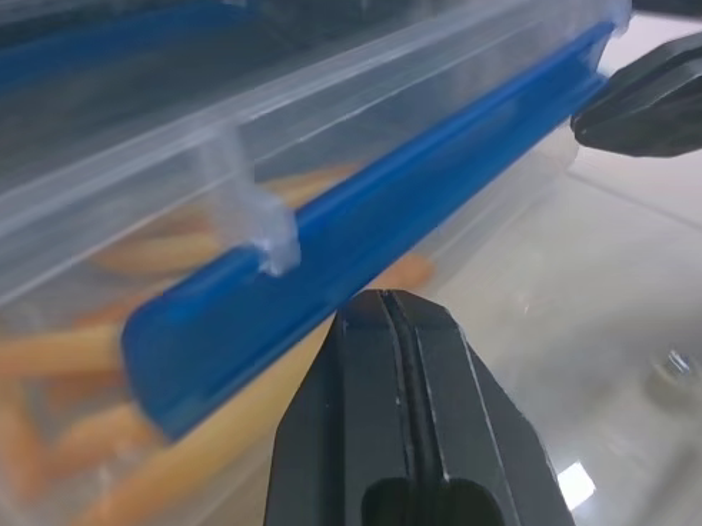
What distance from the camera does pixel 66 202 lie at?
7.7 centimetres

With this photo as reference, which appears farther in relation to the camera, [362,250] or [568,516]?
[362,250]

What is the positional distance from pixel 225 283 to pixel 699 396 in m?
0.160

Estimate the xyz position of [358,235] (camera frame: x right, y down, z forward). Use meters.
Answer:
(0.001, -0.005, 0.100)

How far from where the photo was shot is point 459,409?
0.212ft

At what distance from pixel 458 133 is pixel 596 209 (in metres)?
0.155

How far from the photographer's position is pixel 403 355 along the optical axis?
7.2 cm

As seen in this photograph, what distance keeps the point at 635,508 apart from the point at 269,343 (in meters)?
0.115

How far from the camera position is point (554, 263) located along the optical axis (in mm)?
223

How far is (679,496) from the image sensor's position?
5.81 inches

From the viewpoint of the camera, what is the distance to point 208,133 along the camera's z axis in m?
0.088

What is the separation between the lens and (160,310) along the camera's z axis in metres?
0.078

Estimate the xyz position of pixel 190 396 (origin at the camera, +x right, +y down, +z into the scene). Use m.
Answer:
(-0.025, 0.021, 0.086)

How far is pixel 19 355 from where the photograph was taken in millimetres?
95

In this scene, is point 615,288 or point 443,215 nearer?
point 443,215

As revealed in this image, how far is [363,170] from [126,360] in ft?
0.170

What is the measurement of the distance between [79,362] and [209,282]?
0.030 meters

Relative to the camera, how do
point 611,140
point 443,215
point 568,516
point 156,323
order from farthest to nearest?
point 611,140
point 443,215
point 156,323
point 568,516

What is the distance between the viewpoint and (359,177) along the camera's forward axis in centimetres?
10.0

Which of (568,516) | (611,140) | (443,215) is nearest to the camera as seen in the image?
(568,516)

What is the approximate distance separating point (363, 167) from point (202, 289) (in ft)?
0.130

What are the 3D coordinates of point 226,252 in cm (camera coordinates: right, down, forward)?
(-1.9, -0.2, 8.6)
